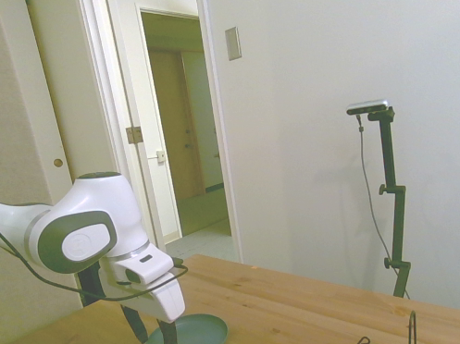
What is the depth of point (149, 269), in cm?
57.7
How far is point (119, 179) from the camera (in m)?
0.577
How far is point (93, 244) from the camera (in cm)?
52.7
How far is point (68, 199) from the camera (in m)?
0.539
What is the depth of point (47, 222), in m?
0.504
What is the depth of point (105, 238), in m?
0.540
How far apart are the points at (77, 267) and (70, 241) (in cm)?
4.1
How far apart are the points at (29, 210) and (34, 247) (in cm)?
9.4
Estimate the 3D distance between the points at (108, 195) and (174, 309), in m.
0.210
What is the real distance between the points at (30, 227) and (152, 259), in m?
0.182
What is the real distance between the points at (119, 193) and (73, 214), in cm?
7.7
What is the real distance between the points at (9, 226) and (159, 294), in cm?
24.9
